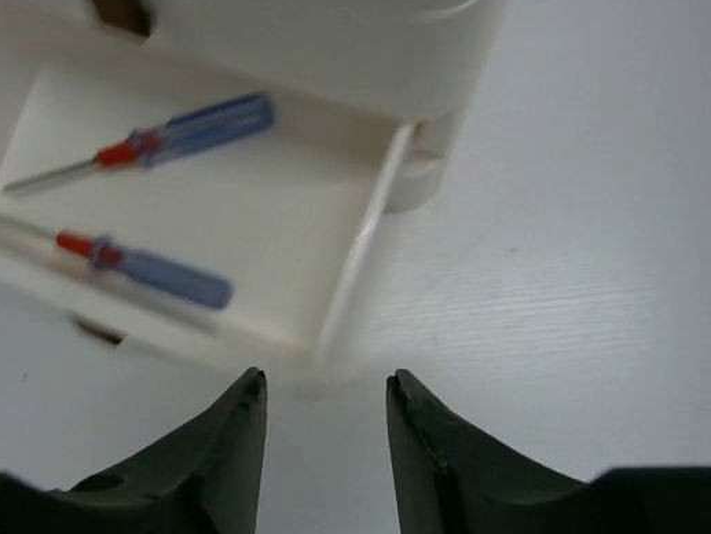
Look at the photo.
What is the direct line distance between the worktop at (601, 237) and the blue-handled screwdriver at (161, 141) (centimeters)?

Approximately 29 cm.

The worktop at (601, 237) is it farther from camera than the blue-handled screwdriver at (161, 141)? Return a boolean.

true

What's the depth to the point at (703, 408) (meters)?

The depth is 0.35 m.

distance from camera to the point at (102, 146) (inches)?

Roughly 13 in.

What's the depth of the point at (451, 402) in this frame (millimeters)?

About 357 mm.

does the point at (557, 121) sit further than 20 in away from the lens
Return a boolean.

false

